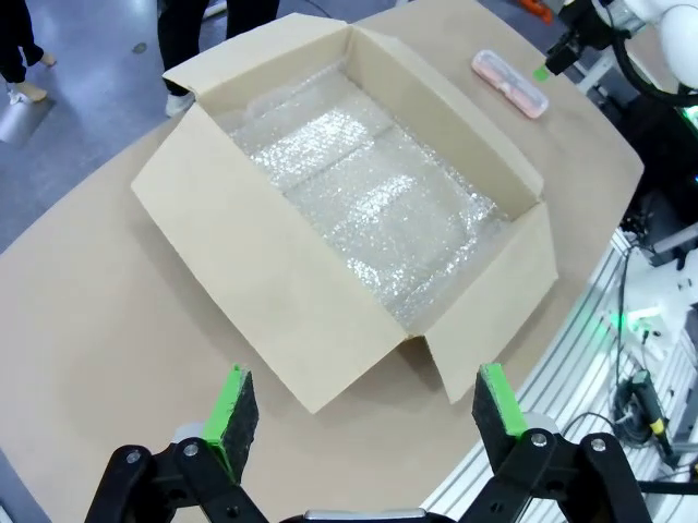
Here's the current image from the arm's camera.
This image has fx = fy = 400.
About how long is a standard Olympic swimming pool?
An Olympic swimming pool is 50 metres long.
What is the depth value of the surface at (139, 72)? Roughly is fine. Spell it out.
sixty inches
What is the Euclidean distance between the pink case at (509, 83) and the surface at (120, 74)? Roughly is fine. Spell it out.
sixty-eight inches
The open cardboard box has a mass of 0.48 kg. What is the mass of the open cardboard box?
0.48 kg
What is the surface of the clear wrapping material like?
bubbly and shiny
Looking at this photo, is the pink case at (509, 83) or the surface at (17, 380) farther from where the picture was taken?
the pink case at (509, 83)
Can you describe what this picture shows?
A gripper with green-tipped black fingers faces an open cardboard box with bubble wrap inside on a tan table, with a small pinkish case nearby, part of another robot arm at the upper right and people's legs in the background.
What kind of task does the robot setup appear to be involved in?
packing or unpacking a box
